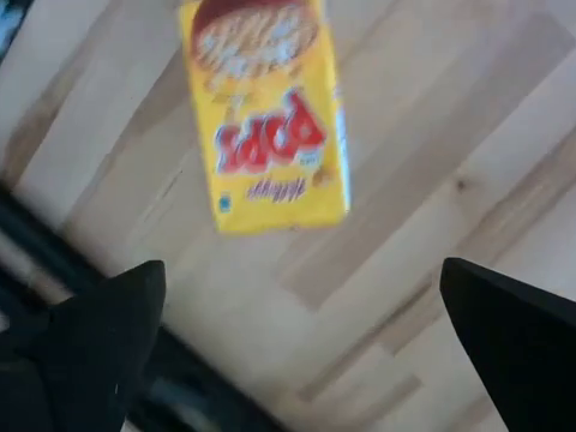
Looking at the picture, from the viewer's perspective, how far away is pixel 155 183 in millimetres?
262

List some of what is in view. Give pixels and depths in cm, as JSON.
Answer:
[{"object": "yellow snack box", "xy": [269, 114], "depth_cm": 20.2}]

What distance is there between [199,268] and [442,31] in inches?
8.21

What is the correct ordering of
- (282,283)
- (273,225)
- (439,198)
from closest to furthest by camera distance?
(273,225) < (439,198) < (282,283)

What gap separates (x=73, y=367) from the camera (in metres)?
0.07

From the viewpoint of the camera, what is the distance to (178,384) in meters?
0.26

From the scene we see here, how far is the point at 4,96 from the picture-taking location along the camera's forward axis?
0.868 ft

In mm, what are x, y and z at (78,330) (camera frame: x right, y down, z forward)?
(-37, 20, 67)

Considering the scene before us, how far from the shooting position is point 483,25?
0.706ft

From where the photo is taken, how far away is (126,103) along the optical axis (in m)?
0.25

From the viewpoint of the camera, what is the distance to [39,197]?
0.28 meters

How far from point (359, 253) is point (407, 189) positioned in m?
0.05

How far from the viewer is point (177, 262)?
10.69 inches

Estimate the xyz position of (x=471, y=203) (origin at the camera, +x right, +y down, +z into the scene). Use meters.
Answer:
(0.109, -0.008, 0.235)

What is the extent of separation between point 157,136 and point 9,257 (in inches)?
5.92

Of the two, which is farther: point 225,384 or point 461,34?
point 225,384

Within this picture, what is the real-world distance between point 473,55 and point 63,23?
254mm

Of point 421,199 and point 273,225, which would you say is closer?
point 273,225
